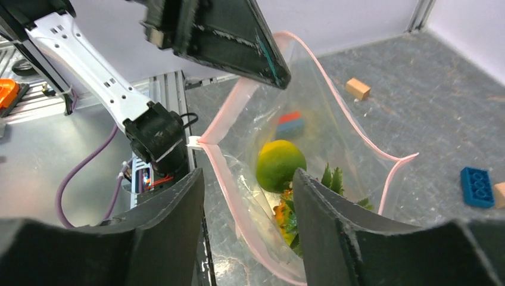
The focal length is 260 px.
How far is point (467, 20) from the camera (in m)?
0.640
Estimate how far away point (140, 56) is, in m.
0.658
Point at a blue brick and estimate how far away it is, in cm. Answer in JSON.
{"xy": [476, 182], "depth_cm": 42.0}
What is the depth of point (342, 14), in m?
0.708
